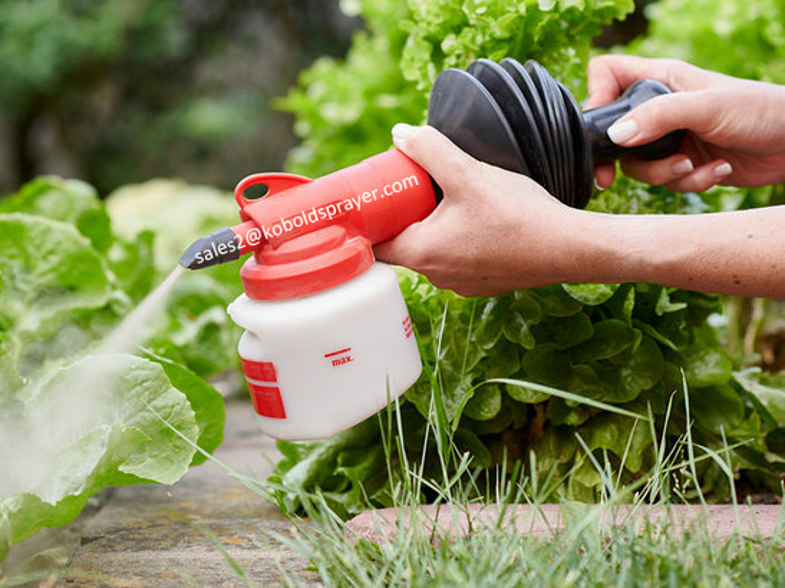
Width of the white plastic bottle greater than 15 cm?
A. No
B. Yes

A

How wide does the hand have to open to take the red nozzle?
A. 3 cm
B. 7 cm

B

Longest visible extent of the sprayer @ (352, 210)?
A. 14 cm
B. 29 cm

B

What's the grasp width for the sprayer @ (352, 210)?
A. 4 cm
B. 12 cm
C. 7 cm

B

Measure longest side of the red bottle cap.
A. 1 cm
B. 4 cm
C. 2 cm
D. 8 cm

D

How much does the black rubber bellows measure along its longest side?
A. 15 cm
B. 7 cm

A

